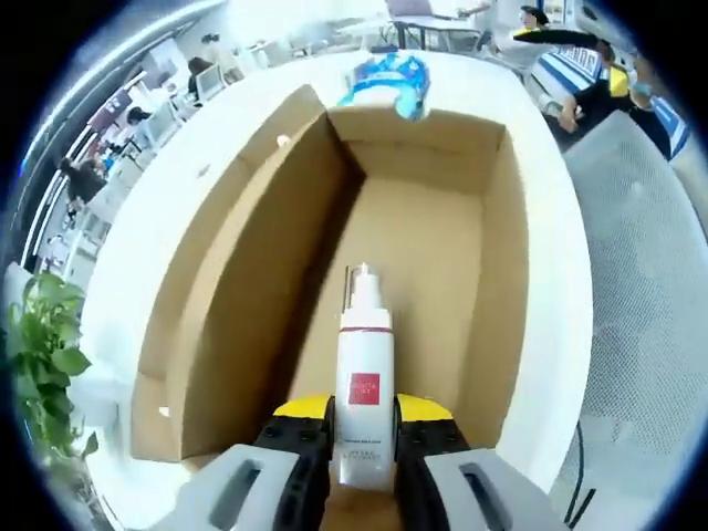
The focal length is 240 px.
Can you tell how far the brown cardboard shoe box at 249,260 is from the camera (inches)? A rough figure will do.
5 in
Of the point at 476,271 and the red label at 364,376, which lies nearer to the camera?
The red label at 364,376
Is the point at 480,257 more distant from the camera than 10 in?
No
How far apart are the red label at 364,376 and the brown cardboard shoe box at 249,260 in real space, point to point (inches)? A rough figure will do.
4 in
